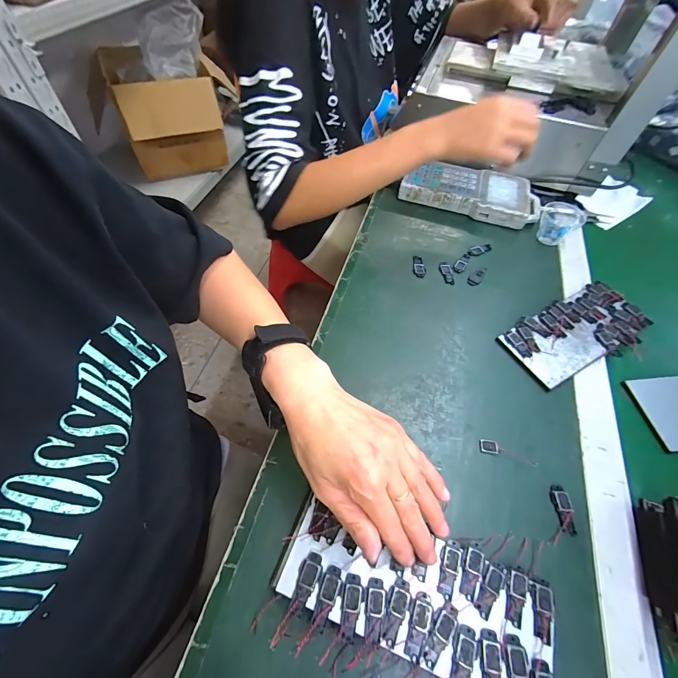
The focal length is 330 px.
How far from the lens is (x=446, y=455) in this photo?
32.7 cm

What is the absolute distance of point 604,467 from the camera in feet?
1.073

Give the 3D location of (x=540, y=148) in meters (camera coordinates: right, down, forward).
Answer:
(0.332, -0.313, 0.543)

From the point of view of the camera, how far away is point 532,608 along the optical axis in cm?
25.0

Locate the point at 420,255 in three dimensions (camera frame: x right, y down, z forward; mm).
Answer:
(119, -122, 479)

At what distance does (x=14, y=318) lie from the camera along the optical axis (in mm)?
182

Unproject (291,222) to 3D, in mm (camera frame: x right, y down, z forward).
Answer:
(-77, -188, 530)

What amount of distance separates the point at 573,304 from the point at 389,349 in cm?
25.5

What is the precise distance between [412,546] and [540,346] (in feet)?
0.898

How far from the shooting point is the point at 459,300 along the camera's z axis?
1.436ft

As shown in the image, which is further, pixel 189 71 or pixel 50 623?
pixel 189 71

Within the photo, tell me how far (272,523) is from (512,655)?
199 millimetres

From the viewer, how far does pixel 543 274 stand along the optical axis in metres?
0.464

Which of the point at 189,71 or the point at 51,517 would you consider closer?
the point at 51,517

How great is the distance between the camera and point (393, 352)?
39.0cm

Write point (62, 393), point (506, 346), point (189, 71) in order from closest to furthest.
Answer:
point (62, 393)
point (506, 346)
point (189, 71)

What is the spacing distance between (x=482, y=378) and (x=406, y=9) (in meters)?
0.790

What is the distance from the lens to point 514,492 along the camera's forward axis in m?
0.310

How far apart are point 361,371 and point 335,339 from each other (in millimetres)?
51

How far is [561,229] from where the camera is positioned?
1.599ft

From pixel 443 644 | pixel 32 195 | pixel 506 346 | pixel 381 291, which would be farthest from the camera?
pixel 381 291

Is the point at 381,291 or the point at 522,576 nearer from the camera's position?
the point at 522,576

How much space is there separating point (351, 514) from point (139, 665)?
305 mm
